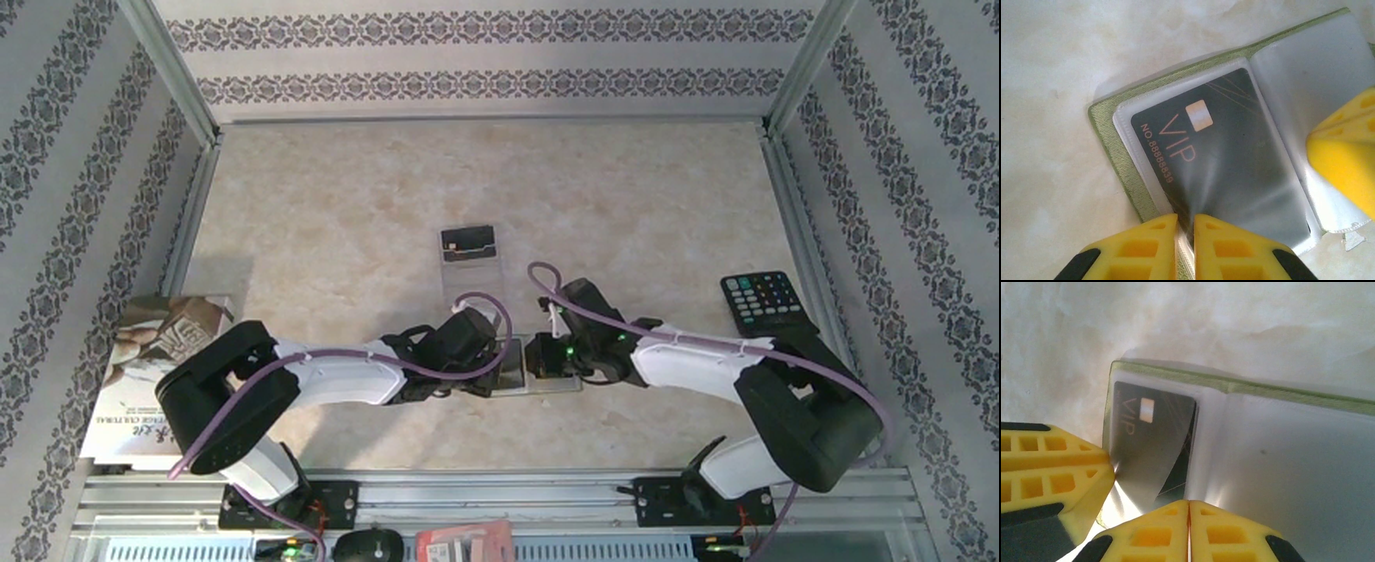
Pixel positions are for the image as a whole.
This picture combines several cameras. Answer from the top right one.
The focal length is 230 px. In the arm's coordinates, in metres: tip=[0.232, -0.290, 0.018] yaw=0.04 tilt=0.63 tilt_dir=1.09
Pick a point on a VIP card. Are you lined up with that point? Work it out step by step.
VIP card: at (1223, 151)
Where the gripper would land if lowered straight down: (1186, 225)
Gap right in the image ≈ 0.014 m
Gap up in the image ≈ 0.030 m
Image right, in the arm's axes = (cos(yaw), sin(yaw)) = (cos(0.04), sin(0.04)) = (0.999, 0.040)
Image up, in the arm's axes = (-sin(yaw), cos(yaw)) = (-0.040, 0.999)
Move = gap right × image right + gap up × image up = 0.014 × (0.999, 0.040) + 0.030 × (-0.040, 0.999) = (0.013, 0.031) m
Goal = tip + move = (0.232, -0.290) + (0.013, 0.031) = (0.245, -0.259) m
Length of the move = √(0.013² + 0.031²) = 0.034 m
Lined up (within 0.02 m)? 0.034 ≥ 0.02, so no
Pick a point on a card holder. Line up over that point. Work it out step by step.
Card holder: at (1109, 140)
Where the gripper would land if lowered straight down: (1186, 225)
Gap right in the image ≈ -0.031 m
Gap up in the image ≈ 0.035 m
Image right, in the arm's axes = (cos(yaw), sin(yaw)) = (cos(0.04), sin(0.04)) = (0.999, 0.040)
Image up, in the arm's axes = (-sin(yaw), cos(yaw)) = (-0.040, 0.999)
Move = gap right × image right + gap up × image up = -0.031 × (0.999, 0.040) + 0.035 × (-0.040, 0.999) = (-0.032, 0.034) m
Goal = tip + move = (0.232, -0.290) + (-0.032, 0.034) = (0.200, -0.256) m
Length of the move = √((-0.032)² + 0.034²) = 0.047 m
Lined up to begin with (within 0.02 m)? 0.047 ≥ 0.02, so no
